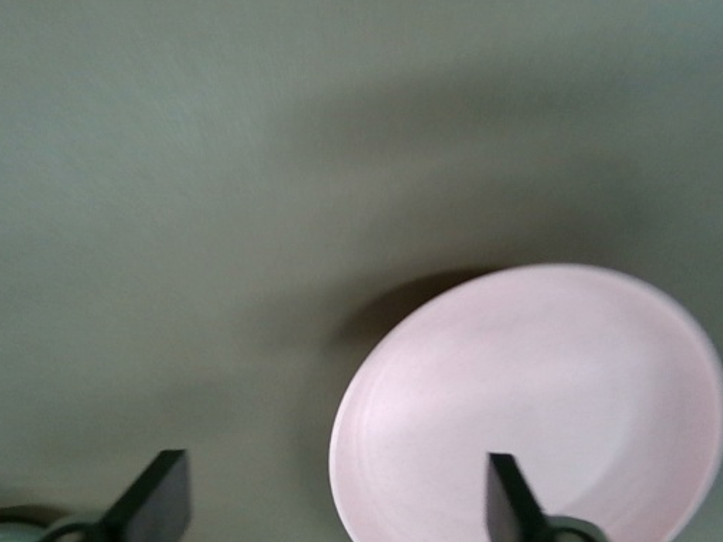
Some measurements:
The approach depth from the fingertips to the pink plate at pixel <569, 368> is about 12 cm.
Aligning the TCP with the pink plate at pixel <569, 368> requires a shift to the right.
